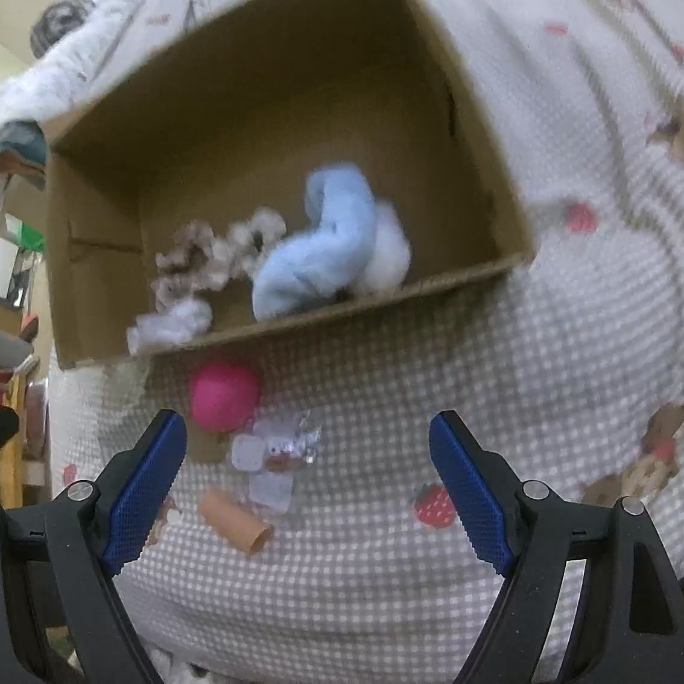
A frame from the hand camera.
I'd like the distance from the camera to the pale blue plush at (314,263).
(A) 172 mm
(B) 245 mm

(A) 172 mm

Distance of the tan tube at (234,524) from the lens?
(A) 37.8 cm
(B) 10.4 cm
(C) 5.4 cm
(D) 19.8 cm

(D) 19.8 cm

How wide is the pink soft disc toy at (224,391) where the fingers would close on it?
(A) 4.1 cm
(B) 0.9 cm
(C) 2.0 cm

(A) 4.1 cm

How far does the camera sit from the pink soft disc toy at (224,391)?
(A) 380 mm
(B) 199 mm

(B) 199 mm

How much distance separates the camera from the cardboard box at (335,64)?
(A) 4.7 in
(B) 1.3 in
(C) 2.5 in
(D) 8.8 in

(D) 8.8 in

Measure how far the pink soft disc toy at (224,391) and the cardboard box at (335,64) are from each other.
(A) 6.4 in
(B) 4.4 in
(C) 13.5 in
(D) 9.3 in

(D) 9.3 in

